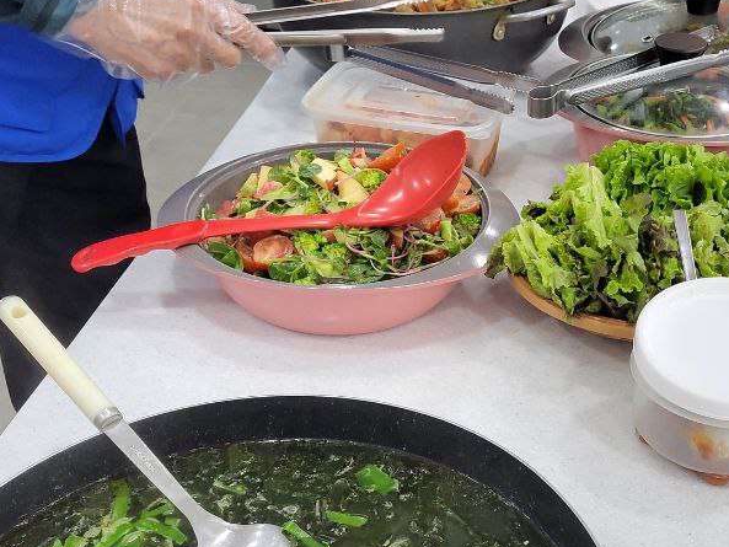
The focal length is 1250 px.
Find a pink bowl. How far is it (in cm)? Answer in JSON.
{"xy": [333, 295], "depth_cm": 106.6}
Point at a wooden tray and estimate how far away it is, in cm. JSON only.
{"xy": [627, 327], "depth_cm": 106.7}
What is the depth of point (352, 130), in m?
1.300
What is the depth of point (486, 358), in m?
1.107
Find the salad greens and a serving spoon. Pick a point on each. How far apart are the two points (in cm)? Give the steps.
Salad greens: at (724, 229), depth ≈ 109.8 cm
Serving spoon: at (373, 210), depth ≈ 112.3 cm
Gap across the image ≈ 31.1 cm
Depth gap = 112.3 − 109.8 = 2.5 cm
Total distance = √(gap across the image² + depth gap²) = √(31.1² + 2.5²) = 31.2 cm
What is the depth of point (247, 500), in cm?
85.5
